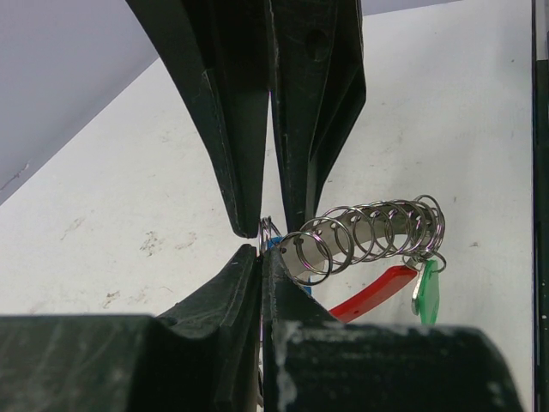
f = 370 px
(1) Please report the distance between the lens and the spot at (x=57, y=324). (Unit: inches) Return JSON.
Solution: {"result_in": 1.3}
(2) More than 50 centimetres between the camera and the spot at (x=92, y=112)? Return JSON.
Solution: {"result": true}
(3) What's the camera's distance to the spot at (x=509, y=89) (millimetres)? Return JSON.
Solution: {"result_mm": 395}
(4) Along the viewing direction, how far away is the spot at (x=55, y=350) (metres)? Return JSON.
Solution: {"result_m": 0.031}
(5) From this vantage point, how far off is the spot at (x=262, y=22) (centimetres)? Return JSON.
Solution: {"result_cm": 14.8}
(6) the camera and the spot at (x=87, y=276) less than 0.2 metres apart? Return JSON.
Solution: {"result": false}
